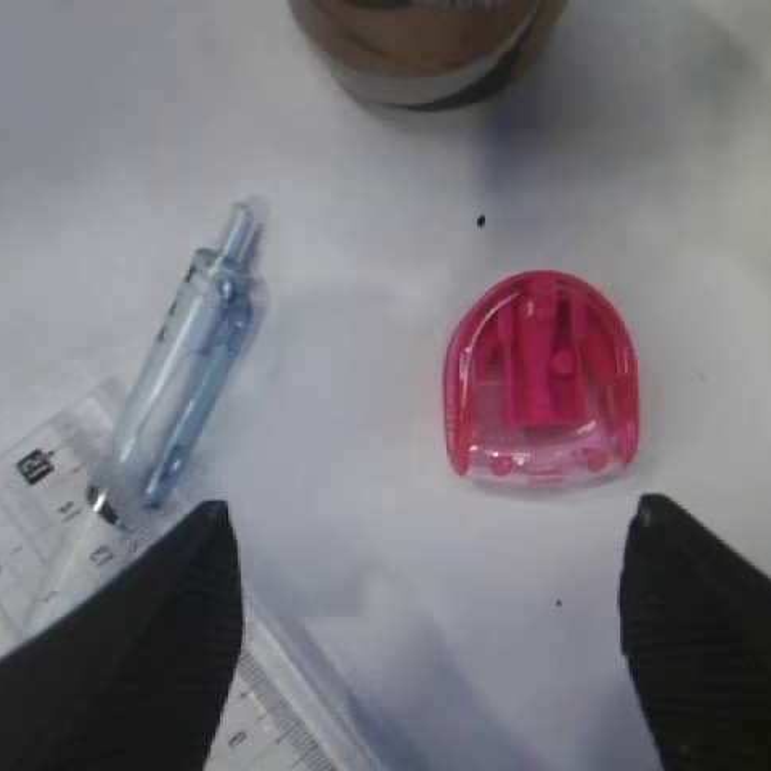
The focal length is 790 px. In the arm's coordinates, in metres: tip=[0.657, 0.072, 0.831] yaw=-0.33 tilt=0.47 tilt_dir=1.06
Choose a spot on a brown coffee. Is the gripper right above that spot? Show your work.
Brown coffee: at (421, 55)
Spot straight below the gripper: (406, 484)
Gap right in the picture ≈ 0.001 m
Gap up in the picture ≈ 0.078 m
Picture right, in the arm's axes = (cos(yaw), sin(yaw)) = (cos(-0.33), sin(-0.33)) = (0.946, -0.324)
Picture up, in the arm's axes = (-sin(yaw), cos(yaw)) = (0.324, 0.946)
Move = gap right · picture right + gap up · picture up = 0.001 · (0.946, -0.324) + 0.078 · (0.324, 0.946) = (0.026, 0.073) m
Goal = tip + move = (0.657, 0.072) + (0.026, 0.073) = (0.683, 0.145) m
Distance to move = √(0.026² + 0.073²) = 0.077 m
Lined up (within 0.02 m)? 0.077 ≥ 0.02, so no
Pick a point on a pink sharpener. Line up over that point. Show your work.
Pink sharpener: at (542, 402)
Spot straight below the gripper: (406, 484)
Gap right in the picture ≈ 0.025 m
Gap up in the picture ≈ 0.017 m
Picture right, in the arm's axes = (cos(yaw), sin(yaw)) = (cos(-0.33), sin(-0.33)) = (0.946, -0.324)
Picture up, in the arm's axes = (-sin(yaw), cos(yaw)) = (0.324, 0.946)
Move = gap right · picture right + gap up · picture up = 0.025 · (0.946, -0.324) + 0.017 · (0.324, 0.946) = (0.029, 0.008) m
Goal = tip + move = (0.657, 0.072) + (0.029, 0.008) = (0.686, 0.080) m
Distance to move = √(0.029² + 0.008²) = 0.030 m
Lined up to begin with (within 0.02 m)? 0.030 ≥ 0.02, so no
